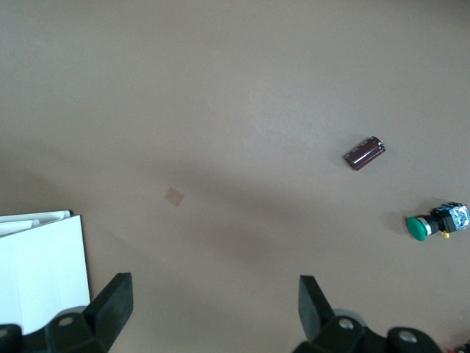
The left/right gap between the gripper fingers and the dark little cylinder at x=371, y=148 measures 214 mm to the right.
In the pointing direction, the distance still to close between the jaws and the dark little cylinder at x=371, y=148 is 266 mm.
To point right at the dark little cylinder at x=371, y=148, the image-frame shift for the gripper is up.
